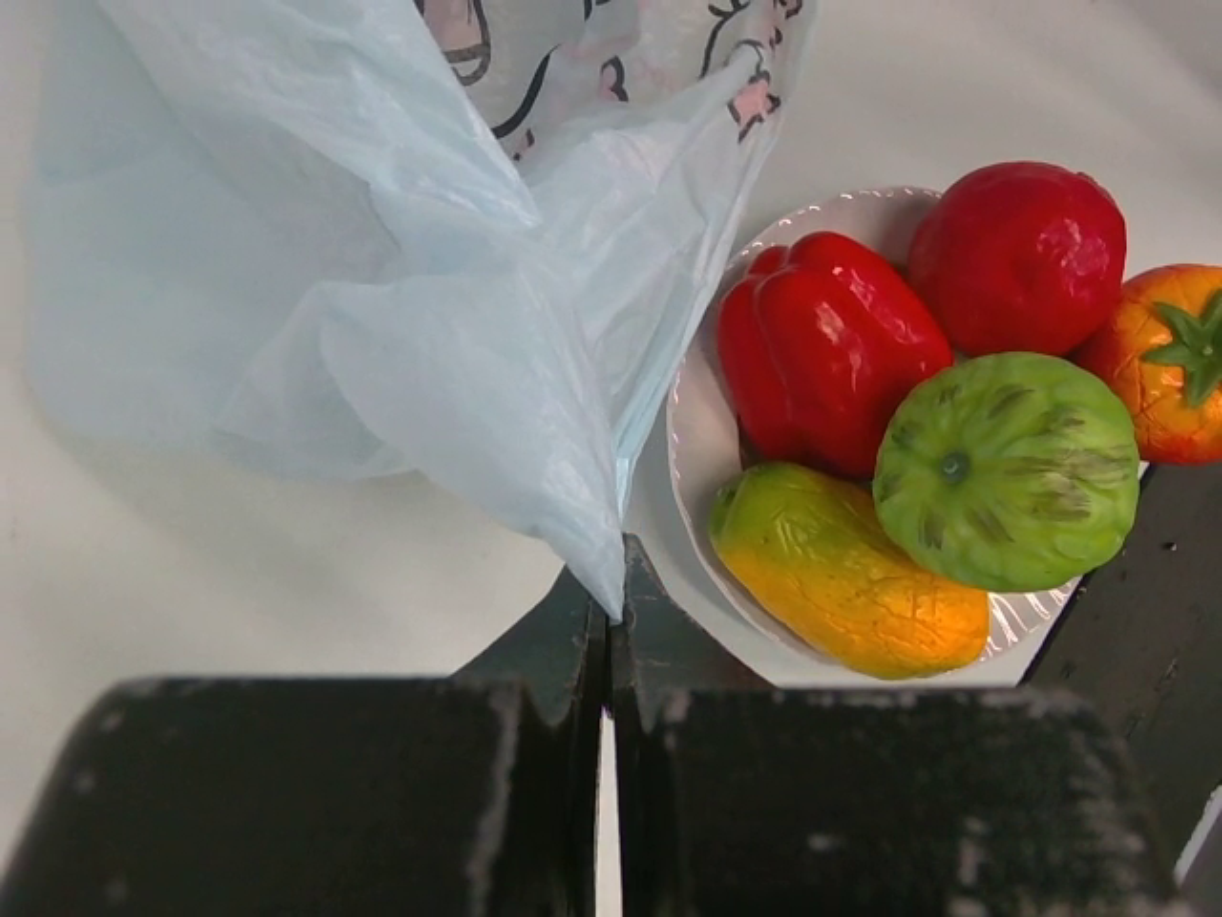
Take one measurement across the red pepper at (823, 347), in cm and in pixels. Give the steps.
Real span ≈ 8.3 cm
Opposite edges: (754, 445), (887, 260)
Apparent span = √((887 - 754)² + (445 - 260)²) = 228 px
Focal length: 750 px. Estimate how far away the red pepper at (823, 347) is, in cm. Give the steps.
Distance = focal length · real span / apparent span = 750 · 8.3 / 228 = 27.3 cm
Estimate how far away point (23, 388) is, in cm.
29.0
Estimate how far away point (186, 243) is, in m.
0.318
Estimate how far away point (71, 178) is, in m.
0.309
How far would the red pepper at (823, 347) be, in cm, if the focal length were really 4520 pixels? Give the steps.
Distance = focal length · real span / apparent span = 4520 · 8.3 / 228 = 164.5 cm
